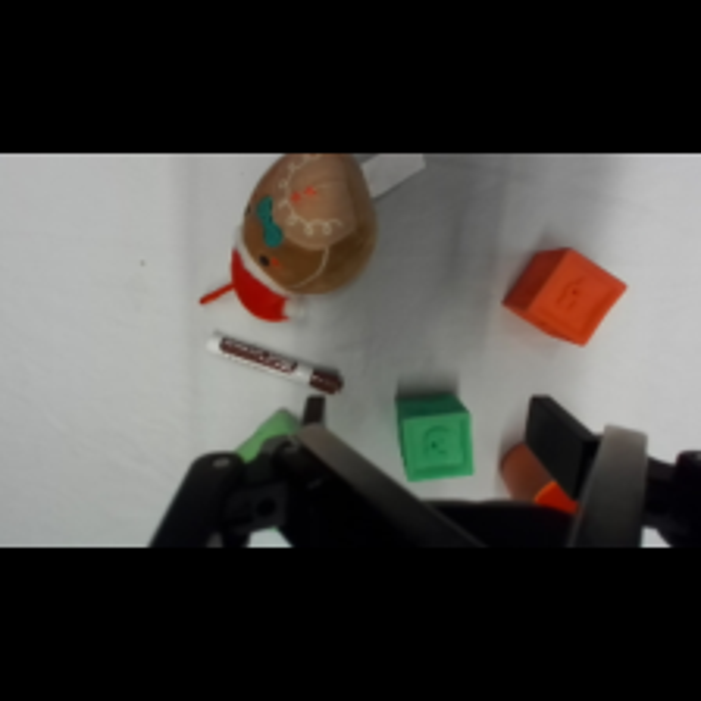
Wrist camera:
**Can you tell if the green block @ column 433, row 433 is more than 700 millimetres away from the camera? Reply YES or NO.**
NO

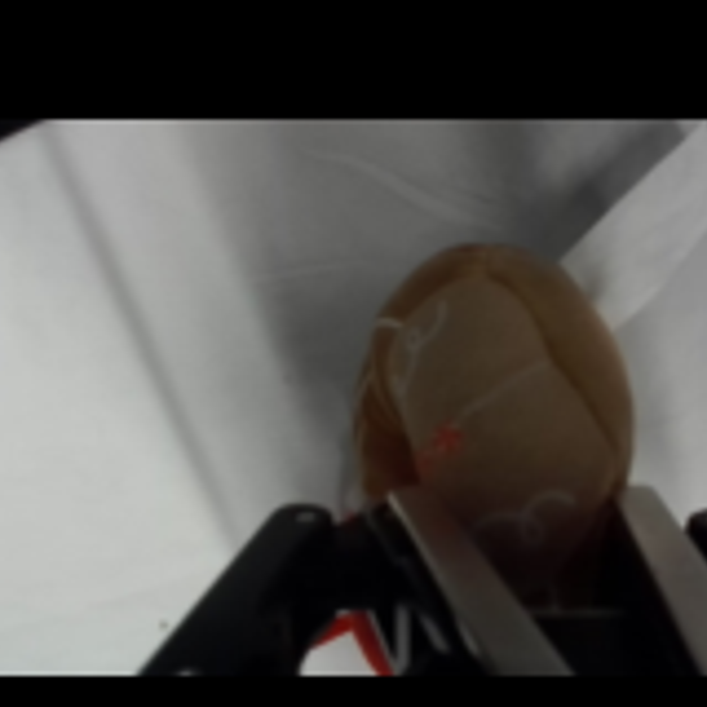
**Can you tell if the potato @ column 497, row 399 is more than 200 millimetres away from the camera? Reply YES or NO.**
NO

